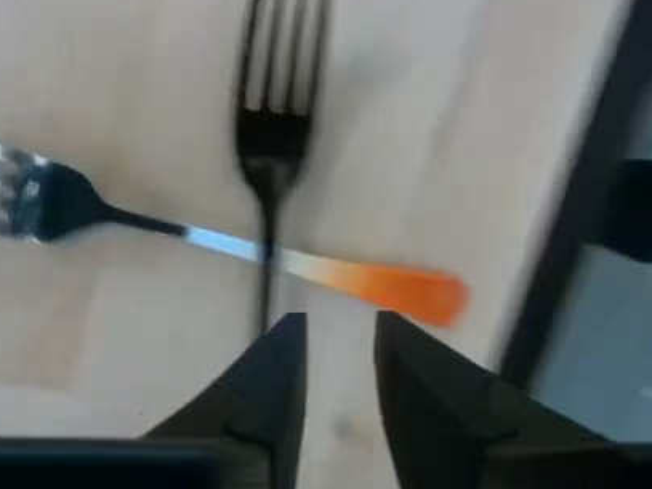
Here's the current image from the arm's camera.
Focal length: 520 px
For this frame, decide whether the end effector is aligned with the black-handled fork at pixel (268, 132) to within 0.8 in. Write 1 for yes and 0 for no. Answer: 0
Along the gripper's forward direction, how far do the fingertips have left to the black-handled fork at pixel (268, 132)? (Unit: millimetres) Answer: Approx. 53 mm.
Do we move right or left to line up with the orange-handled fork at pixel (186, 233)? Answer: Left, that's it.
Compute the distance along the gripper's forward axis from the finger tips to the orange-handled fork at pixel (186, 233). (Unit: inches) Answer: Roughly 1.7 in.
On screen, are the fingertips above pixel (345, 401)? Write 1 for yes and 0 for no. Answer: 1.
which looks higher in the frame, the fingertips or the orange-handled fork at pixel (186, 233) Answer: The orange-handled fork at pixel (186, 233) is higher in the frame.
